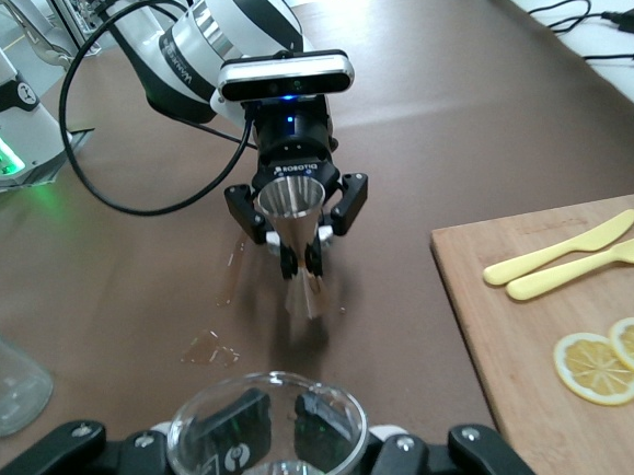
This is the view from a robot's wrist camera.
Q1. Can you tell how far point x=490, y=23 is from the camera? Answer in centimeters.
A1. About 88.8 cm

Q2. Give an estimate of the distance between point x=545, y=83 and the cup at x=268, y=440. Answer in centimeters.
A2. About 72.4 cm

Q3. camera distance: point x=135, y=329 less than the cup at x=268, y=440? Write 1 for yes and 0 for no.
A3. 0

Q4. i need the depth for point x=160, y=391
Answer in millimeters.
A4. About 397 mm

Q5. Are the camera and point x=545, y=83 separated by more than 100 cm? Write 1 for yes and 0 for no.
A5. 0

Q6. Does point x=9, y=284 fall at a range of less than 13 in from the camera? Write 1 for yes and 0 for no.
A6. 0

